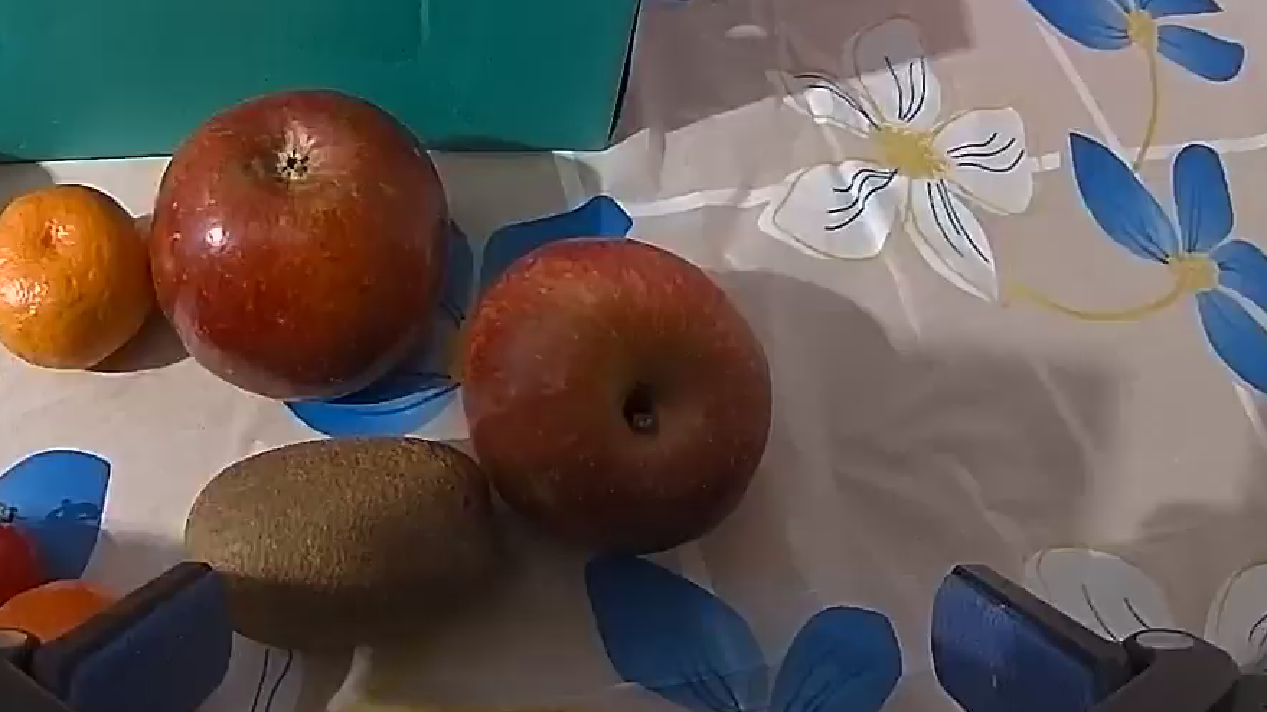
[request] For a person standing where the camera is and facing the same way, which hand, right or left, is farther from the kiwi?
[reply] Right.
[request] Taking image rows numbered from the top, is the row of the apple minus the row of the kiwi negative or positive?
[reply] Negative.
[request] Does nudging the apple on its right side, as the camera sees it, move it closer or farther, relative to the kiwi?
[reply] Closer.
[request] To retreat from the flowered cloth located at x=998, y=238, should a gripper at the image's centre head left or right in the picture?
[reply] Left.
